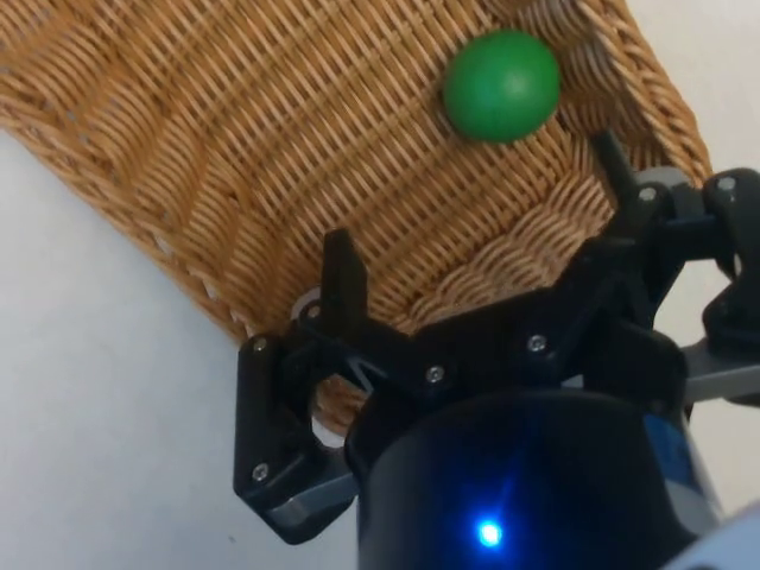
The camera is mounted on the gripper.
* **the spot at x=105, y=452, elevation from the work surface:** 0 cm
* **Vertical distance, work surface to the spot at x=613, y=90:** 5 cm
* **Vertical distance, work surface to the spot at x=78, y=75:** 4 cm
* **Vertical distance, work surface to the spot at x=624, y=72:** 6 cm
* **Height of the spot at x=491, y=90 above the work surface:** 4 cm
